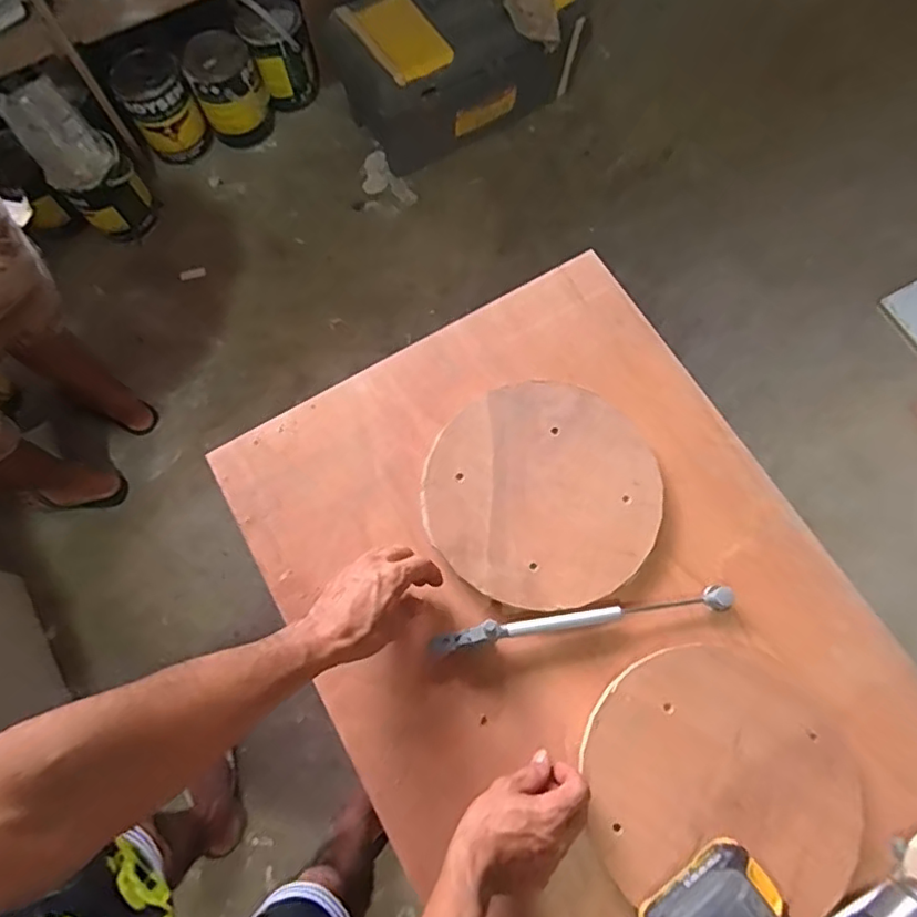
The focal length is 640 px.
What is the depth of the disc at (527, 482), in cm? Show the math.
Opposite edges: (419, 495), (664, 495)
Physical size ~ 27.6 cm
Size in pixels = 664 - 419 = 245 px
Depth = focal length * physical size / size in pixels = 640 * 27.6 / 245 = 72.1 cm
